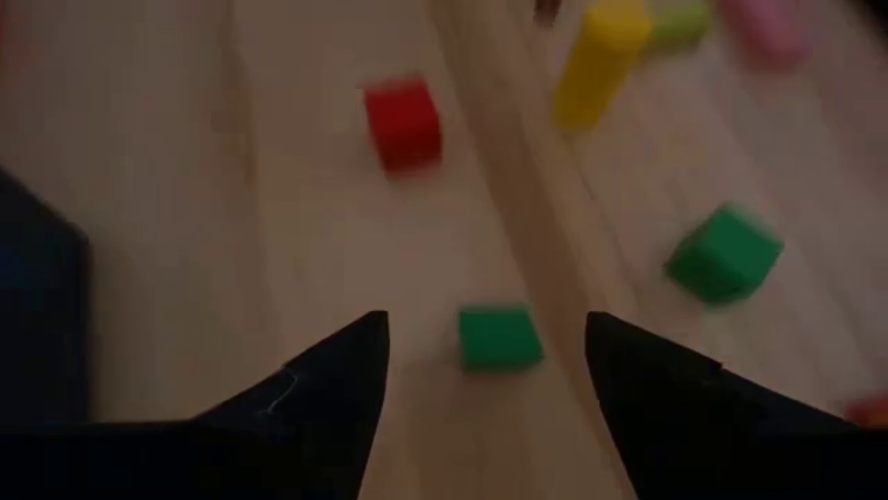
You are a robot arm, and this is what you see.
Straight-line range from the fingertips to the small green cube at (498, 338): 65 millimetres.
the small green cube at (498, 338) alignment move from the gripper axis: Right: 8 millimetres; down: 35 millimetres.
